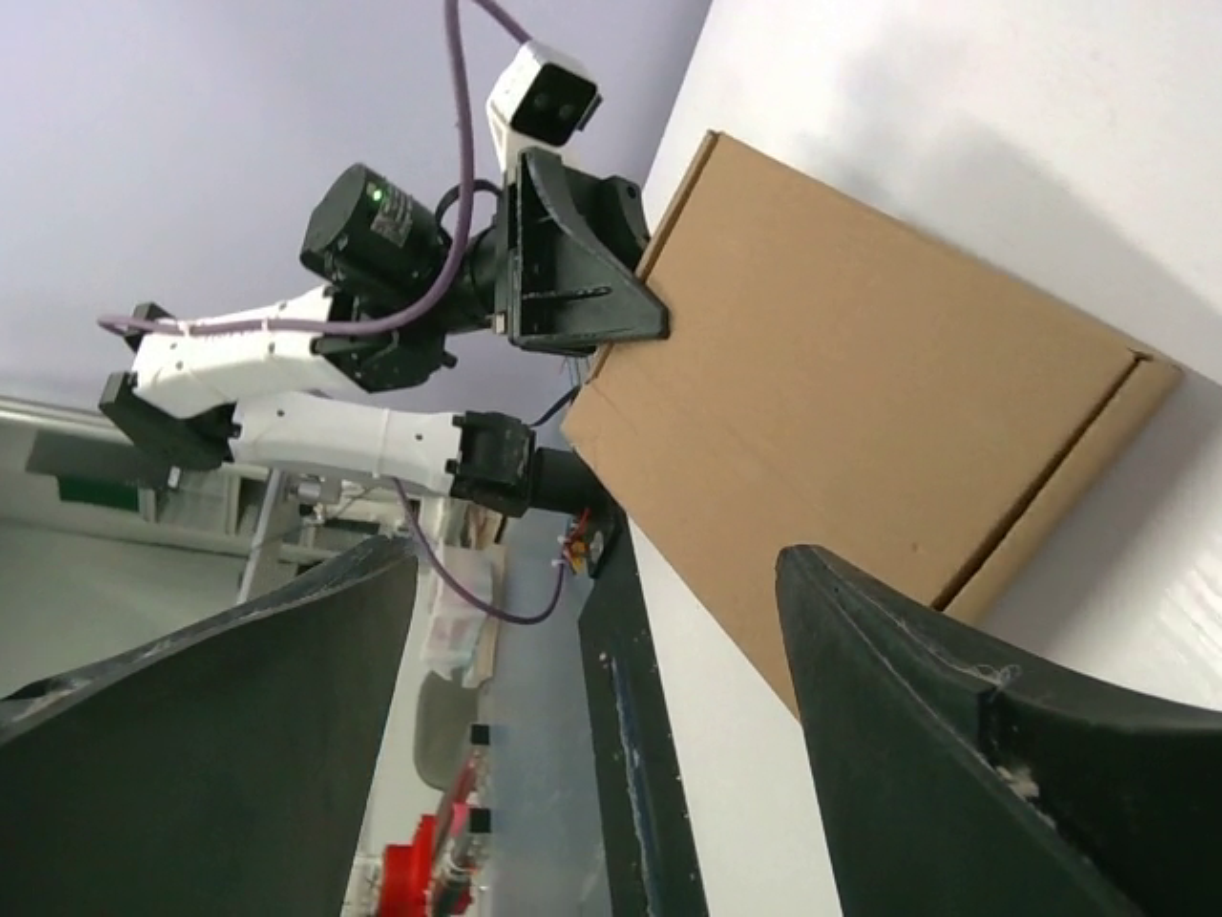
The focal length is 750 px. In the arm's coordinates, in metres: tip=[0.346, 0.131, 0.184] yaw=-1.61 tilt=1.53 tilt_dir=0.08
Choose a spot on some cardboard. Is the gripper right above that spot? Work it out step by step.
Cardboard: pixel (860, 392)
Going straight down, the gripper lands at: (1200, 651)
Error right in the image ≈ -0.040 m
Error up in the image ≈ 0.100 m
Image right, in the arm's axes = (cos(yaw), sin(yaw)) = (cos(-1.61), sin(-1.61)) = (-0.039, -0.999)
Image up, in the arm's axes = (-sin(yaw), cos(yaw)) = (0.999, -0.039)
Move = error right × image right + error up × image up = -0.040 × (-0.039, -0.999) + 0.100 × (0.999, -0.039) = (0.101, 0.036) m
New position = tip + move = (0.346, 0.131) + (0.101, 0.036) = (0.447, 0.167) m
Length of the move = √(0.101² + 0.036²) = 0.107 m
Lined up (within 0.02 m)? 0.107 ≥ 0.02, so no
